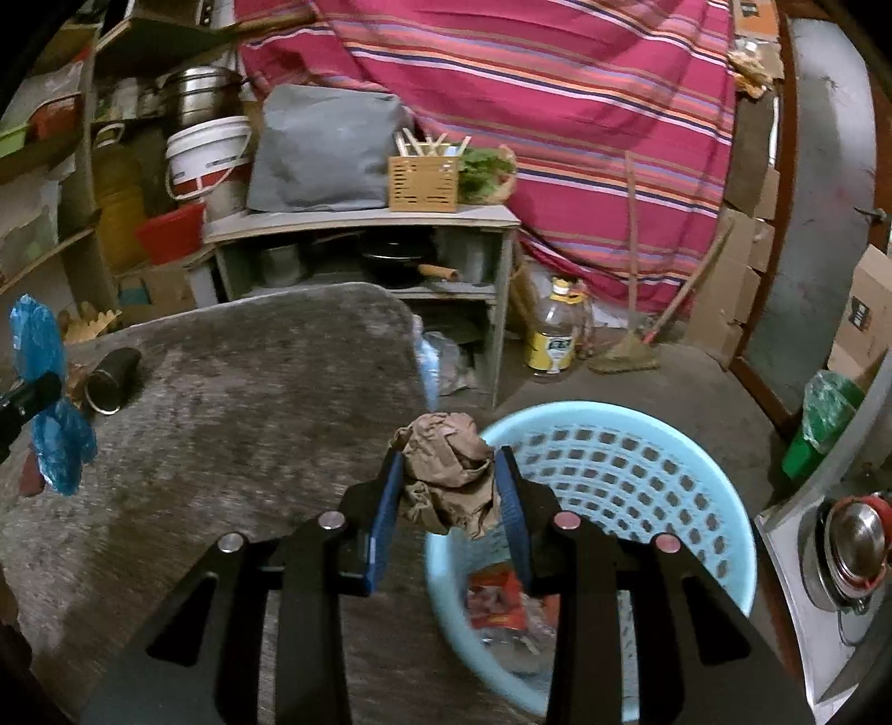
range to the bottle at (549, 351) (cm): 105.1
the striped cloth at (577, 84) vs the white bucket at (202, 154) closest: white bucket
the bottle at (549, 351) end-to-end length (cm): 31.9
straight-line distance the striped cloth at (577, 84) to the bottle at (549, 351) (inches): 36.1
